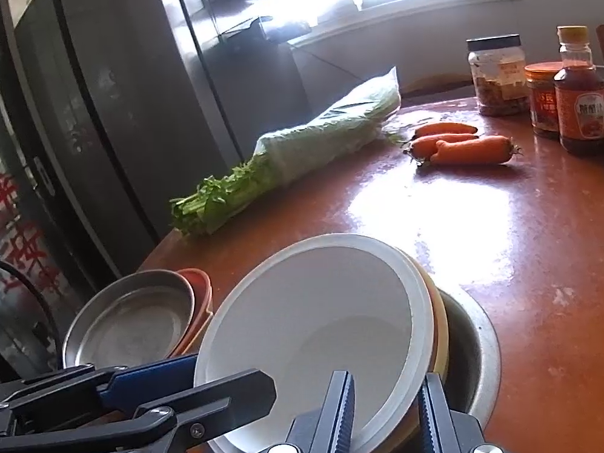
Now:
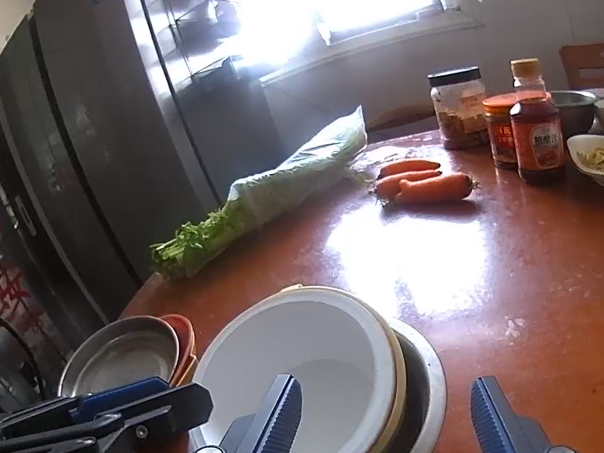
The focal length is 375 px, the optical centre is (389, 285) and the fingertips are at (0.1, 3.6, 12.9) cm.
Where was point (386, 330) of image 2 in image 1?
[428, 284]
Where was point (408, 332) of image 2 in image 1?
[453, 291]
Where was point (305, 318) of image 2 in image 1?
[334, 267]
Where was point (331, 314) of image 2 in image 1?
[363, 262]
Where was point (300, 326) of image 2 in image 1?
[328, 277]
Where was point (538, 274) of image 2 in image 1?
[586, 243]
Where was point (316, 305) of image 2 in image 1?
[347, 251]
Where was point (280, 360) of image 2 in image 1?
[306, 317]
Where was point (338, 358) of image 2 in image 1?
[370, 315]
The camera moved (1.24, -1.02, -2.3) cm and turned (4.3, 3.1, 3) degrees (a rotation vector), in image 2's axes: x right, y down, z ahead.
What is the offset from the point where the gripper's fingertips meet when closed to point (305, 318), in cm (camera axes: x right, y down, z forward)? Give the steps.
In image 1: (334, 267)
Lens distortion: small
Corrected for the turn = (334, 267) rotated by (-4.3, -3.1, -3) degrees = (313, 299)
Disparity in y = 299 - 318 = -19 px
Pixels from centre = 299 - 285 = 14 px
Depth = (focal length * move down - pixels from centre * move ahead) / disparity = (375 * (-1.02) - 14 * (-2.3)) / (-19) = (-382.5 - (-32.2)) / (-19) = -350.3 / (-19) = 18.4 cm
Right of the camera = (x - centre x) * depth / focal length = (305 - 389) * 18.4 / 375 = -4.1 cm
Down from the camera = (y - centre y) * depth / focal length = (318 - 285) * 18.4 / 375 = 1.6 cm
Offset = (right, down, depth) - fingertips = (-4.1, 1.6, 18.4) - (0.1, 3.6, 12.9) = (-4.2, -2.0, 5.5) cm
Would the fingertips close on that exact spot? no
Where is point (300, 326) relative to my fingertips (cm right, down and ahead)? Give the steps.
In image 1: (328, 277)
Lens distortion: small
Corrected for the turn = (328, 277) rotated by (-4.3, -3.1, -3) degrees = (307, 309)
Disparity in y = 309 - 326 = -17 px
Pixels from centre = 309 - 285 = 24 px
Depth = (focal length * move down - pixels from centre * move ahead) / disparity = (375 * (-1.02) - 24 * (-2.3)) / (-17) = (-382.5 - (-55.2)) / (-17) = -327.3 / (-17) = 19.3 cm
Right of the camera = (x - centre x) * depth / focal length = (300 - 389) * 19.3 / 375 = -4.6 cm
Down from the camera = (y - centre y) * depth / focal length = (326 - 285) * 19.3 / 375 = 2.1 cm
Offset = (right, down, depth) - fingertips = (-4.6, 2.1, 19.3) - (0.1, 3.6, 12.9) = (-4.7, -1.5, 6.4) cm
Would the fingertips close on that exact spot? no
